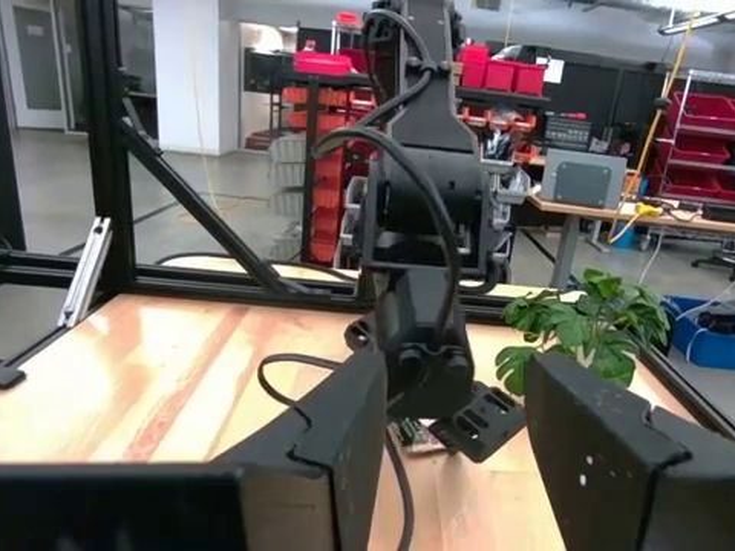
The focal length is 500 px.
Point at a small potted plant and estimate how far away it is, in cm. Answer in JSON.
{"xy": [596, 329], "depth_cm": 51.9}
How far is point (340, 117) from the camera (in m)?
2.664
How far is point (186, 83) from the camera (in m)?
4.644
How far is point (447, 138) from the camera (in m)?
0.321
